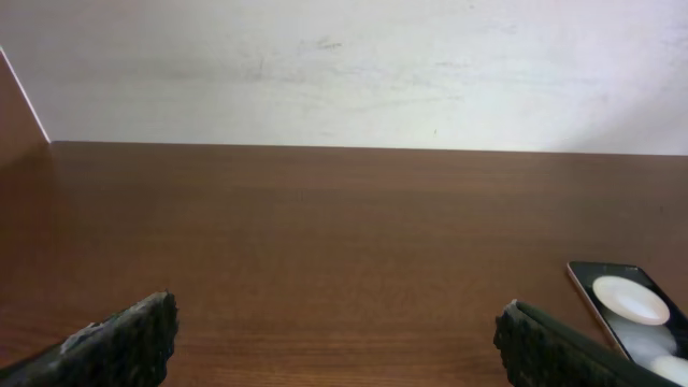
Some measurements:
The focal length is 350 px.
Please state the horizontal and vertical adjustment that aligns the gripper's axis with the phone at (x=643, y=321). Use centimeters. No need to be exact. It's 25 cm right and 15 cm down in the gripper's frame.
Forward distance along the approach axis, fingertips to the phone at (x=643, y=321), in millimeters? Close to 144 mm.
